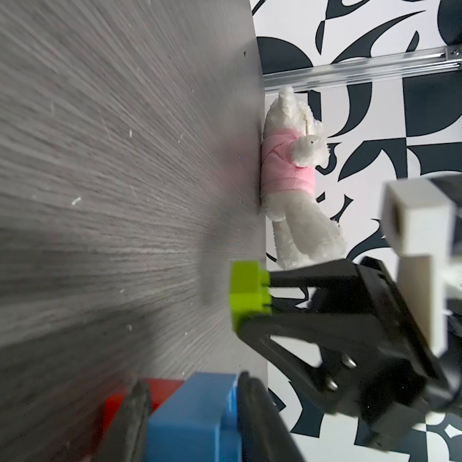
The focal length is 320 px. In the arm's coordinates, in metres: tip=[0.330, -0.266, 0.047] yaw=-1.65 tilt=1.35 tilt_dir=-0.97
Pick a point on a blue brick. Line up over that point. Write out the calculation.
Blue brick: at (190, 444)
Going straight down, the gripper lands at: (99, 390)
Offset right in the picture ≈ -0.017 m (measured in the arm's xy plane; from this camera angle, the point appears right of the landing spot)
Offset up in the picture ≈ -0.004 m
Picture right, in the arm's axes = (cos(yaw), sin(yaw)) = (cos(-1.65), sin(-1.65)) = (-0.079, -0.997)
Picture up, in the arm's axes = (-sin(yaw), cos(yaw)) = (0.997, -0.079)
Move = offset right × picture right + offset up × picture up = -0.017 × (-0.079, -0.997) + (-0.004) × (0.997, -0.079) = (-0.003, 0.017) m
Goal = tip + move = (0.330, -0.266) + (-0.003, 0.017) = (0.327, -0.249) m
Length of the move = √((-0.003)² + 0.017²) = 0.017 m
Already lined up (within 0.02 m)? 0.017 < 0.02, so yes
